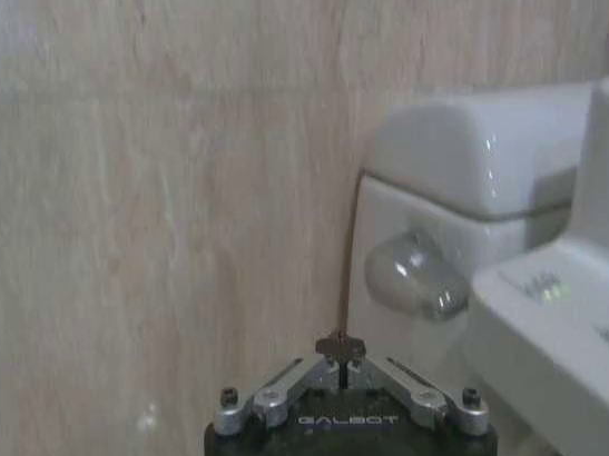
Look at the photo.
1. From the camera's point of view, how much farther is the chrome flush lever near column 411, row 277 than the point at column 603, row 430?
4.5 inches
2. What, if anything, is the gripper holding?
Nothing
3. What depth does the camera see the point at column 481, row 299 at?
6.8 inches
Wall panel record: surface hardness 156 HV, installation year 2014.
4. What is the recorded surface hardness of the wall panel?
The recorded surface hardness of the wall panel is 156 HV.
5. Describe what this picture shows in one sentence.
A closed robot gripper marked GALBOT is in front of a white toilet tank with a shiny flush lever, beside a beige streaked wall.
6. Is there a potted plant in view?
No, there is no potted plant in view.
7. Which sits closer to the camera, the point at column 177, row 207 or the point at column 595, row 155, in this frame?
The point at column 595, row 155
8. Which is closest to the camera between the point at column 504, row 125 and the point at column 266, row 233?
The point at column 504, row 125
